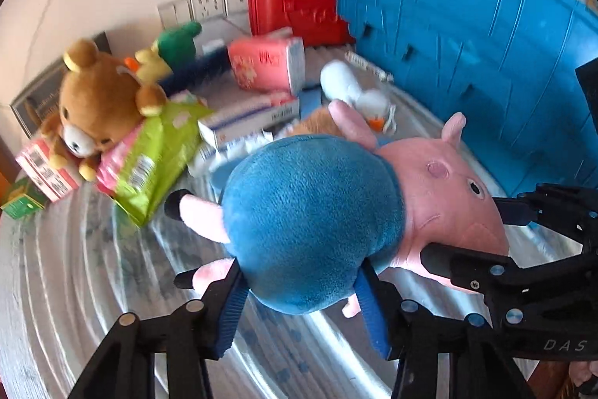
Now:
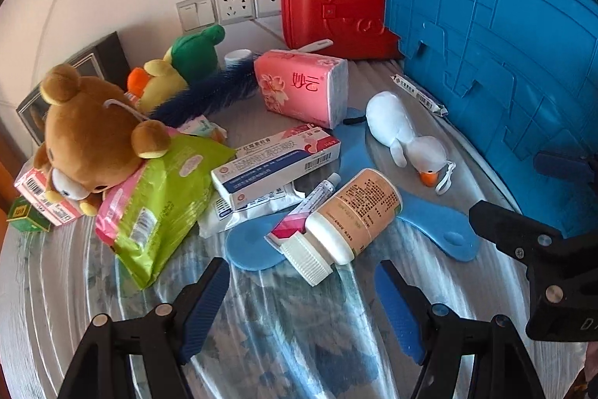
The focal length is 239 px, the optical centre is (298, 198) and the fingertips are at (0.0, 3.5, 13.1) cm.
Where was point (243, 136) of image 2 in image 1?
[221, 104]
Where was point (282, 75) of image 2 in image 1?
[251, 55]
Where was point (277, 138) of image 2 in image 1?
[249, 100]
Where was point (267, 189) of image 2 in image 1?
[243, 132]
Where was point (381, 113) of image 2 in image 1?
[332, 77]
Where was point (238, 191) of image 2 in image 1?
[220, 132]
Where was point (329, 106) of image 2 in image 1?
[289, 75]
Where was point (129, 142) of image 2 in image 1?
[134, 100]
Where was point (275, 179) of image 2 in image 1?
[248, 124]
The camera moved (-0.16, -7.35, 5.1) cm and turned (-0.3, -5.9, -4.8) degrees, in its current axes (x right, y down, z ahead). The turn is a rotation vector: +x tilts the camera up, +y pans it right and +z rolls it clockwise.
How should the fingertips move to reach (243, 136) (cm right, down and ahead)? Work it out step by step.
Match in image 1: (221, 104)
Lens distortion: too large to triangulate
Estimated depth ~ 30.7 cm
Right of the camera ~ -7.4 cm
Down from the camera ~ -8.3 cm
From the fingertips = (right, down, depth) - fingertips = (-7.4, -8.3, 30.7) - (0.0, 3.5, 13.1) = (-7.4, -11.8, 17.6) cm
Between the fingers? no
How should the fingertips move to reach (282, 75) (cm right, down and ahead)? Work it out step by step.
Match in image 1: (251, 55)
Lens distortion: too large to triangulate
Estimated depth ~ 26.5 cm
Right of the camera ~ -1.9 cm
Down from the camera ~ -15.1 cm
From the fingertips = (right, down, depth) - fingertips = (-1.9, -15.1, 26.5) - (0.0, 3.5, 13.1) = (-1.9, -18.6, 13.4) cm
Between the fingers? no
